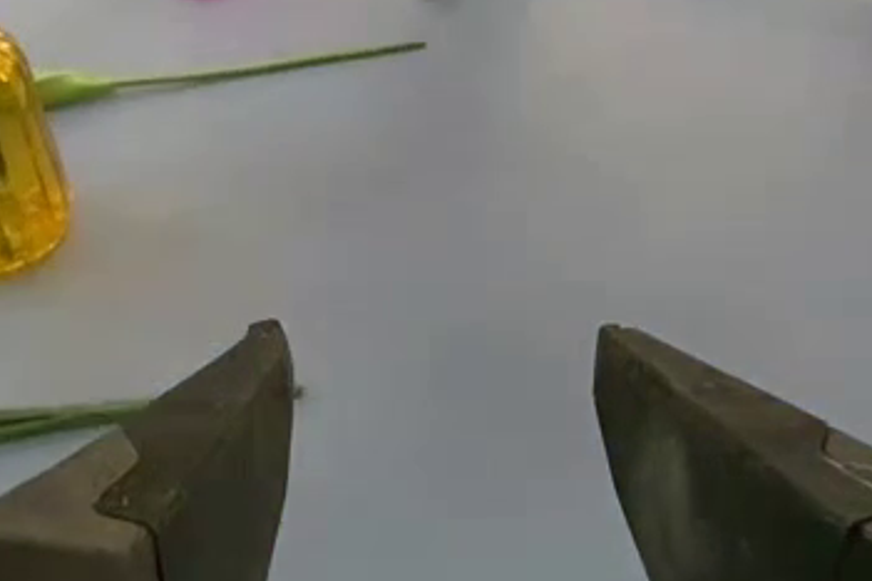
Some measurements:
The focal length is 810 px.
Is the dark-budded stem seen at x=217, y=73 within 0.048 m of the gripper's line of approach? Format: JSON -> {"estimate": false}
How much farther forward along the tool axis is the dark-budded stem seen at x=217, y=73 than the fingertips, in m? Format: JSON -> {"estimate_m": 0.338}
